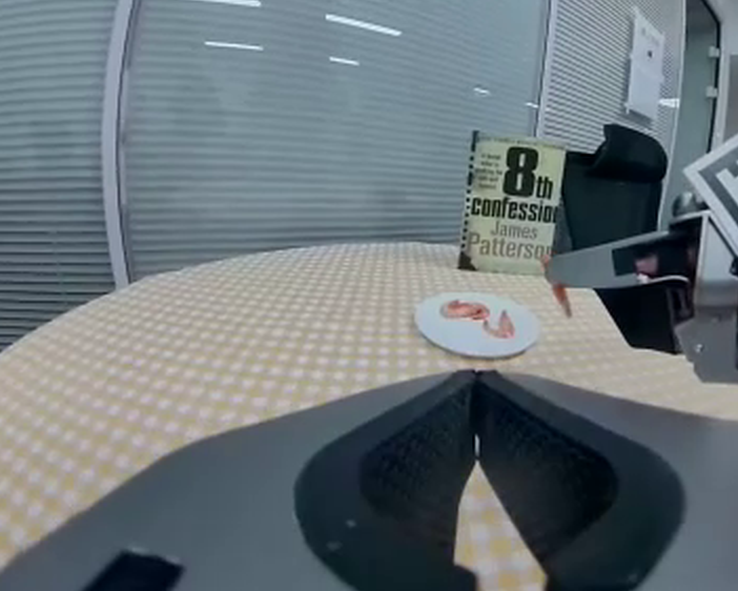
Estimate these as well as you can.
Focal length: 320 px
Which is nearer to the camera, would you say: the point at (650, 80) or the point at (715, 215)?
Answer:
The point at (715, 215).
Next, the distance between the point at (421, 125) and the point at (665, 38).
Answer:
147.6 centimetres.
For my depth test, please say which of the point at (461, 162) and the point at (326, 51) is the farther object.
Answer:
The point at (461, 162).
Between the point at (461, 162) and the point at (326, 51), what's the distance?
Answer:
43.7 centimetres.
closer to camera: the point at (421, 125) or the point at (678, 66)?
Answer:
The point at (421, 125).
depth of the point at (665, 38)
Answer:
74.6 centimetres.
What's the straight distance from the point at (650, 80) over to the point at (715, 215)?
Answer:
153.1 centimetres.
